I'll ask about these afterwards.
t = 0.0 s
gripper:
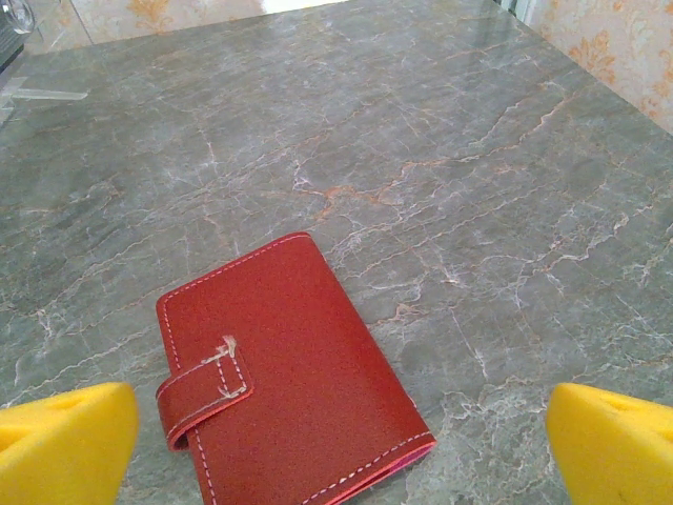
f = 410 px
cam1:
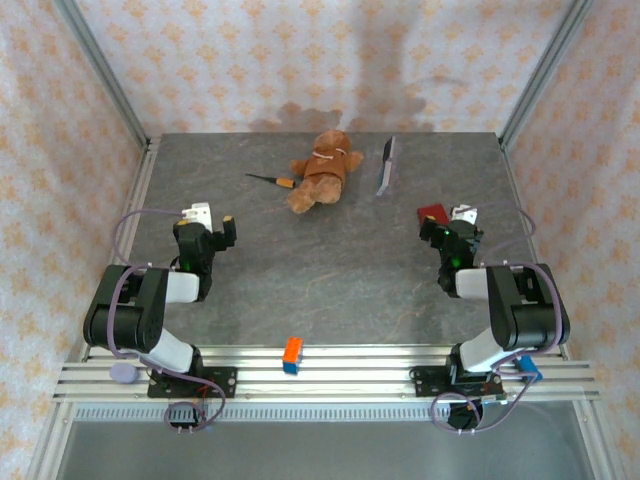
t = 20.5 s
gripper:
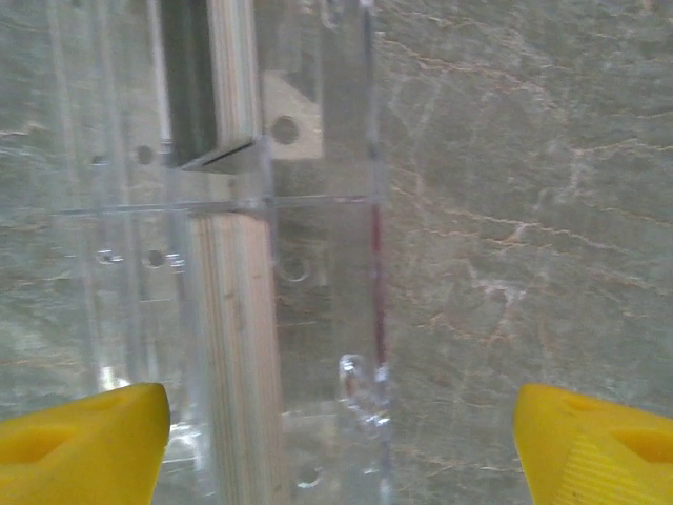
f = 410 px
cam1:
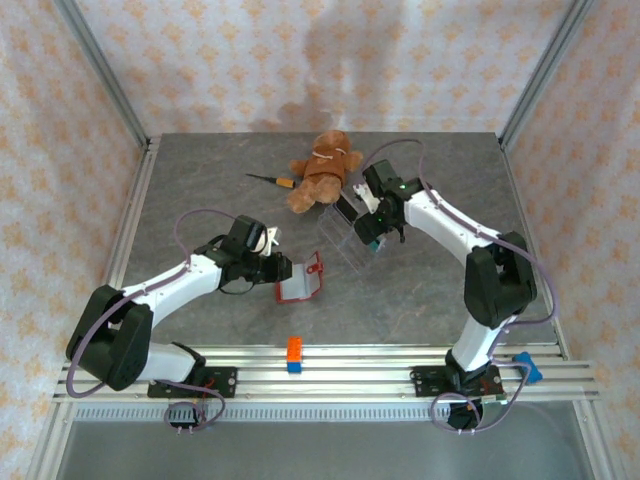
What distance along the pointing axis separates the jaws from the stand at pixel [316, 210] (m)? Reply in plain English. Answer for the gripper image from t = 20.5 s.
0.099 metres from the fingertips.

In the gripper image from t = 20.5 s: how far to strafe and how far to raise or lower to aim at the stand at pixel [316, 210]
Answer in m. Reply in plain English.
0.011 metres to the left and 0.009 metres up.

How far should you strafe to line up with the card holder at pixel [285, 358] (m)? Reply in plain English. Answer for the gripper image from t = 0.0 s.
0.021 metres to the left, roughly.

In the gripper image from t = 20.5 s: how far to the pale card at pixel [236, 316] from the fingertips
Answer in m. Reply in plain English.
Distance is 0.033 metres.

